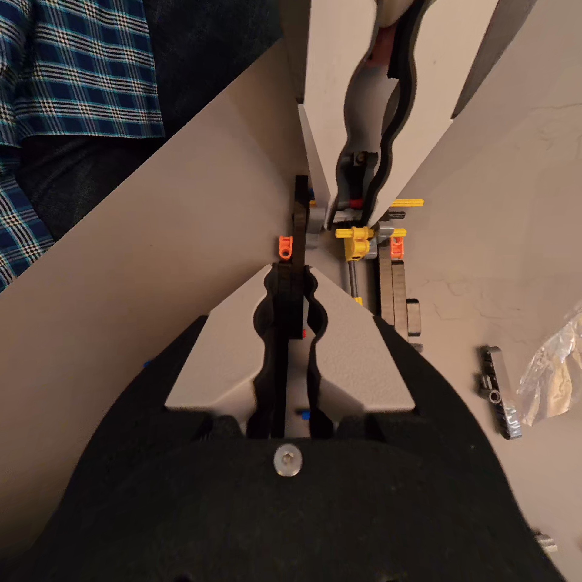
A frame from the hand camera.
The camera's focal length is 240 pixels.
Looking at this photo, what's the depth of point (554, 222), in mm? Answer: 168
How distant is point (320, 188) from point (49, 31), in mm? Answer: 215
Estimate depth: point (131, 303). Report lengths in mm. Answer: 148
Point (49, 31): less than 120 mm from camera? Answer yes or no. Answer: No
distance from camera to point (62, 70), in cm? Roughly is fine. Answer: 17
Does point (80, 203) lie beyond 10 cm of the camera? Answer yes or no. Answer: Yes
